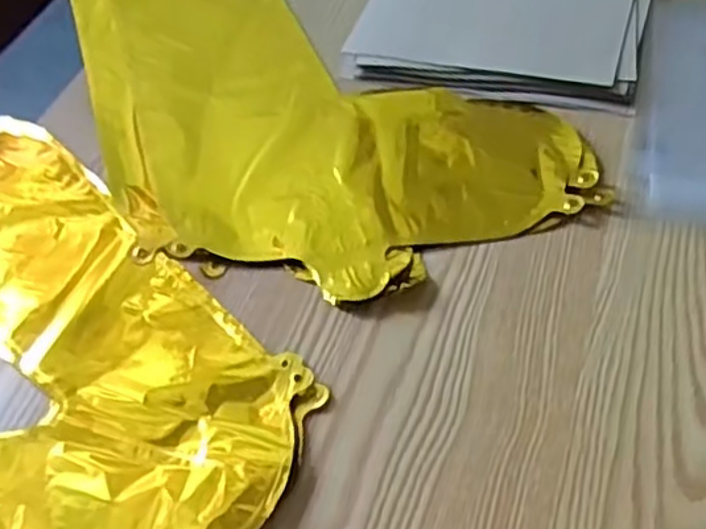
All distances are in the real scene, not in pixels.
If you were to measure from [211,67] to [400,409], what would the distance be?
0.333 meters

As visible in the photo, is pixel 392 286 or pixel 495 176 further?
pixel 495 176

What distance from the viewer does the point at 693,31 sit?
0.588 m

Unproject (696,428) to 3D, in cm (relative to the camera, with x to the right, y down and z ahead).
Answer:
(16.7, 8.0, 37.0)

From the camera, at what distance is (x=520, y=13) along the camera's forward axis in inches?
24.24

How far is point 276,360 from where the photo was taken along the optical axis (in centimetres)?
41.4

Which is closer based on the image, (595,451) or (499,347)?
(595,451)

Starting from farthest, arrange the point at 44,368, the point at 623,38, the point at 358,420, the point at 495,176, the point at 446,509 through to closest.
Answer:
the point at 623,38 > the point at 495,176 > the point at 44,368 > the point at 358,420 > the point at 446,509

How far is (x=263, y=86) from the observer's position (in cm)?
59.1

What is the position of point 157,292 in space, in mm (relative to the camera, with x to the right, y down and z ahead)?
(-113, 17, 457)

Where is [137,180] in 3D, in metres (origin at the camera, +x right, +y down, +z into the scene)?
(-0.139, -0.054, 0.518)

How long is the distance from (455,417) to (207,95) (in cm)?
32.2

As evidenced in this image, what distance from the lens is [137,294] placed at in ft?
1.500

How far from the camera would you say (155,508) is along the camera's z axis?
0.363m

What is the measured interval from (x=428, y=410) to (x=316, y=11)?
391 millimetres

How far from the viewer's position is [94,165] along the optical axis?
546 millimetres

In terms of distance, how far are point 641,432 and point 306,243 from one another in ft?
0.713

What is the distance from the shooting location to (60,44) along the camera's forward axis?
71.1 cm

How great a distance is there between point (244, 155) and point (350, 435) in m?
0.230

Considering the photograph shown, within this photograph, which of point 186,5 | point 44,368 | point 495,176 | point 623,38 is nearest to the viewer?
point 44,368

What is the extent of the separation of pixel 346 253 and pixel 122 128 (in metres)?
0.203

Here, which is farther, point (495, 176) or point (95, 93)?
point (95, 93)

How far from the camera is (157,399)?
409mm
